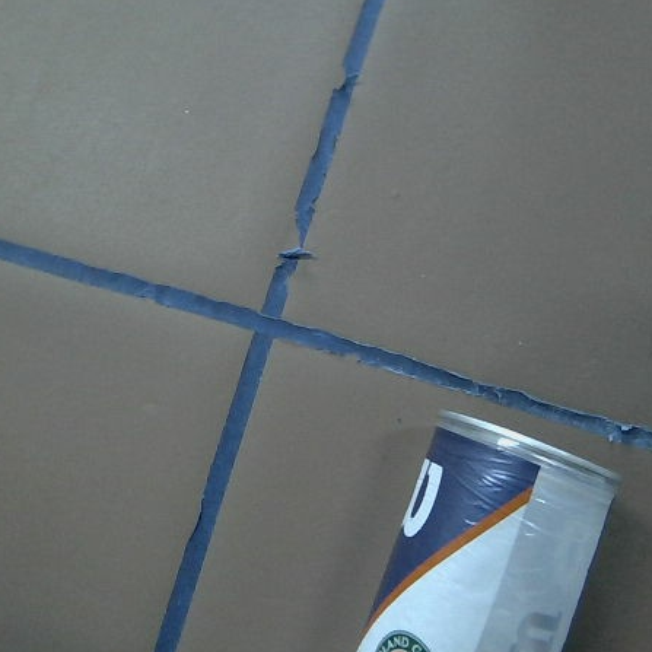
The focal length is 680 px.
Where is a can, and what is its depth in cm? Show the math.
Location: (473, 607)
Edges: (394, 546), (574, 611)
Span in pixels = √((574 − 394)² + (611 − 546)²) = 191 px
Real span ≈ 7.4 cm
Distance = focal length × real span ÷ span in pixels = 680 × 7.4 ÷ 191 = 26.3 cm
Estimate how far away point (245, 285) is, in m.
0.334
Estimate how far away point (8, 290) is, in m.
0.342
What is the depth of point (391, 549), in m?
0.313
